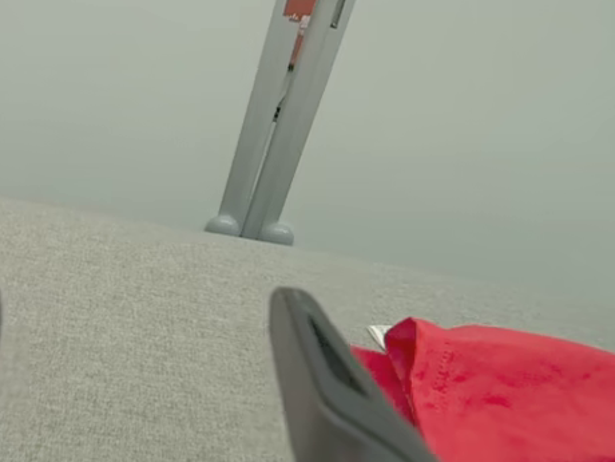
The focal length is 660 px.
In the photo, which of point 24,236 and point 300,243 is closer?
point 24,236

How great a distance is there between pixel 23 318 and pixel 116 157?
0.446 metres

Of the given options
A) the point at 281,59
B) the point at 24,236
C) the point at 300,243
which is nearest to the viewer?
the point at 24,236

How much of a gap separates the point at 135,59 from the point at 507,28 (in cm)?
37.7

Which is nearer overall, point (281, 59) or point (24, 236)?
point (24, 236)

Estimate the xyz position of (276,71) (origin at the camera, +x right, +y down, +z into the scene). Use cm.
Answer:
(-3.4, -16.5, 70.9)

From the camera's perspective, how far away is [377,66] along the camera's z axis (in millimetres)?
735

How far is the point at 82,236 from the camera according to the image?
1.232 ft

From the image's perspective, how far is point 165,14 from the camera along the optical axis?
0.651 meters

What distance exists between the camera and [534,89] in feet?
2.599

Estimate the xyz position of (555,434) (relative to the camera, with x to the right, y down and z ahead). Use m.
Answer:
(0.097, 0.082, 0.295)

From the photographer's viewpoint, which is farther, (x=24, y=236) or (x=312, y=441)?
(x=24, y=236)

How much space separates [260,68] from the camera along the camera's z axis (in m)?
0.704

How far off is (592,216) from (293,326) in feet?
2.811

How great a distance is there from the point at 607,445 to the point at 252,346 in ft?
0.485

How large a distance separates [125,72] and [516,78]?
411 millimetres

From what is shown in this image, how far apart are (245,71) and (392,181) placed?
21.7 centimetres

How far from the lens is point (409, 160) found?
2.611 ft

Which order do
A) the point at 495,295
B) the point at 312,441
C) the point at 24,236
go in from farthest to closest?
the point at 495,295 > the point at 24,236 > the point at 312,441

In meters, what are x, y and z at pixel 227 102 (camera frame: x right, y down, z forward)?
(-0.084, -0.137, 0.711)

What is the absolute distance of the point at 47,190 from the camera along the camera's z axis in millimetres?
697

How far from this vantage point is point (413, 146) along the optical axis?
0.789 metres

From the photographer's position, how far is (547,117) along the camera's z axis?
0.812 m
